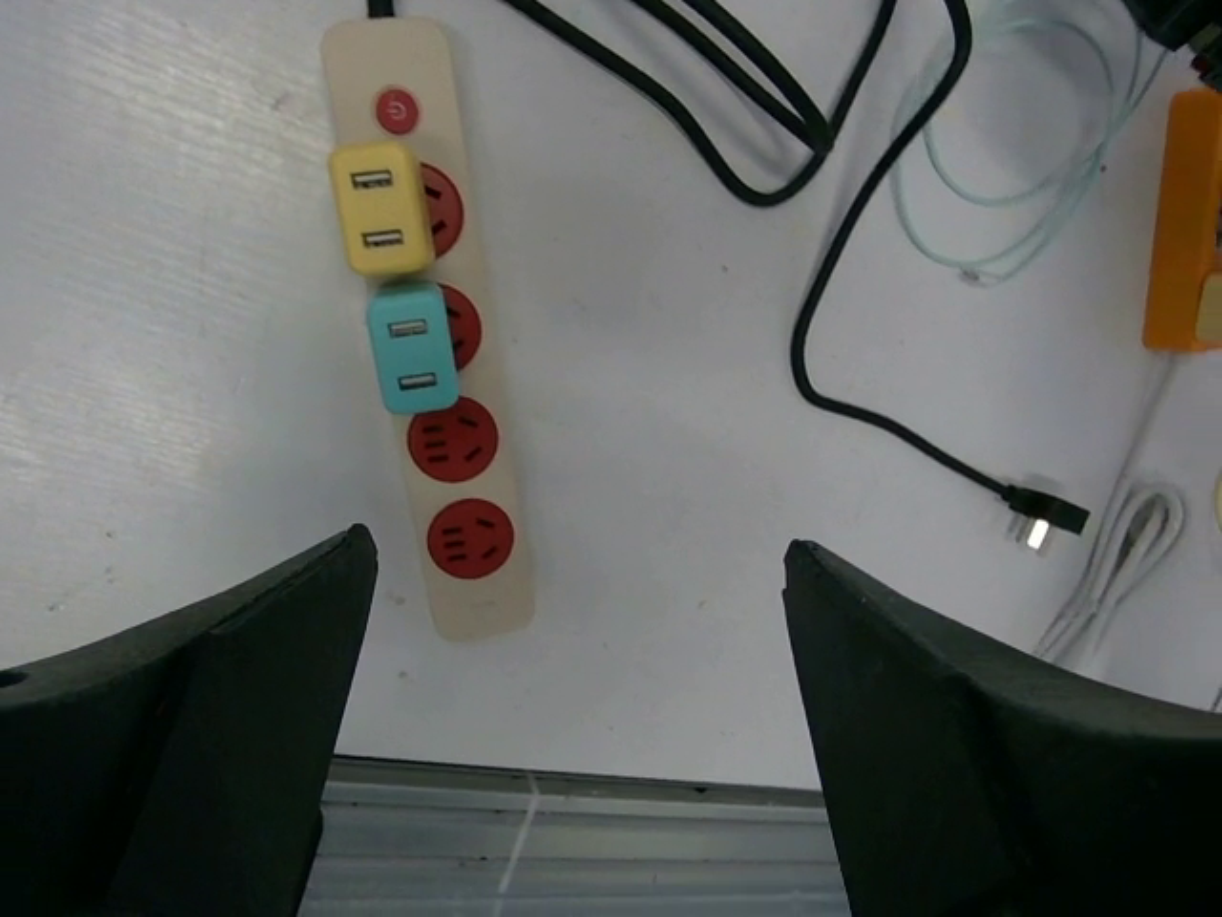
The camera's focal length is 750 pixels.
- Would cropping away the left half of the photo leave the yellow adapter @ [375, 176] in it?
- no
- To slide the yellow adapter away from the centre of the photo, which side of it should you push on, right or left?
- right
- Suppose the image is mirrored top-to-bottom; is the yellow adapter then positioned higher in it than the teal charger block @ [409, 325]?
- no
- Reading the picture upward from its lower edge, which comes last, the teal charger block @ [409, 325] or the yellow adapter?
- the yellow adapter
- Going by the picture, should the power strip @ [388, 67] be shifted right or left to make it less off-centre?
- right
